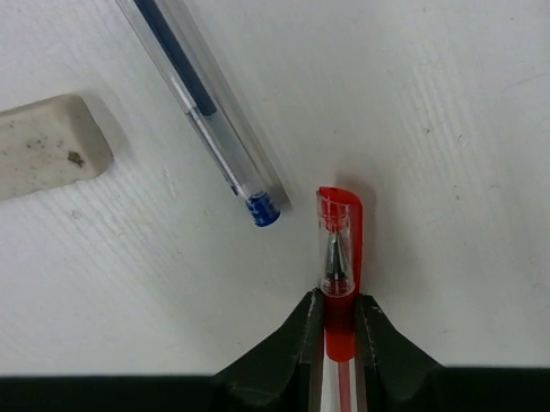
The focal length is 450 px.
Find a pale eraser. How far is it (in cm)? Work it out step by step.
Position in the image: (44, 145)
Edge pixels: (28, 105), (48, 188)
Apparent size = sqrt((48 - 28)**2 + (188 - 105)**2) = 85 px
Physical size ~ 2.1 cm
Distance = focal length * physical size / apparent size = 450 * 2.1 / 85 = 11.1 cm
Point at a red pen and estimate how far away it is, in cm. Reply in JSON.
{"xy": [338, 204], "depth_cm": 12.1}
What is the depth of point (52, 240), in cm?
13.8
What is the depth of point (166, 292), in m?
0.150
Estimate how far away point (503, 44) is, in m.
0.105
